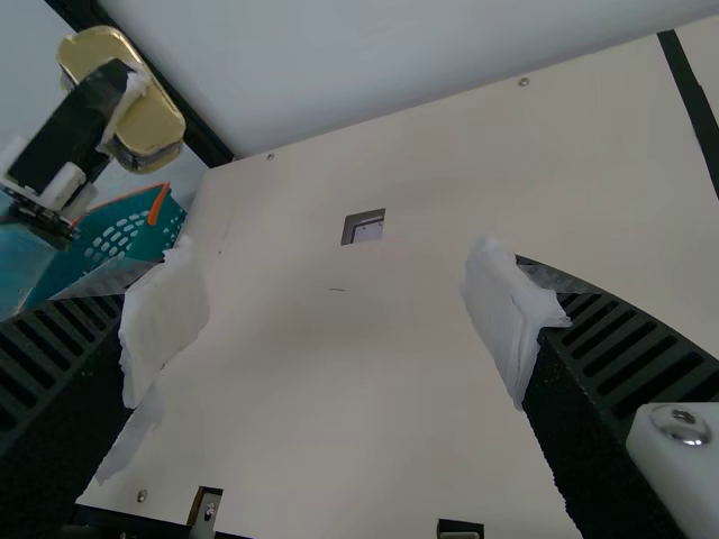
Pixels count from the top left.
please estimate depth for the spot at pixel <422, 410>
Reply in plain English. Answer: Roughly 43.3 centimeters from the viewpoint.
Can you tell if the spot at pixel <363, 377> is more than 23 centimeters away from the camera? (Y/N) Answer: Y
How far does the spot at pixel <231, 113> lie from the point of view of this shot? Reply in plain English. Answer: About 80.4 centimeters from the camera.
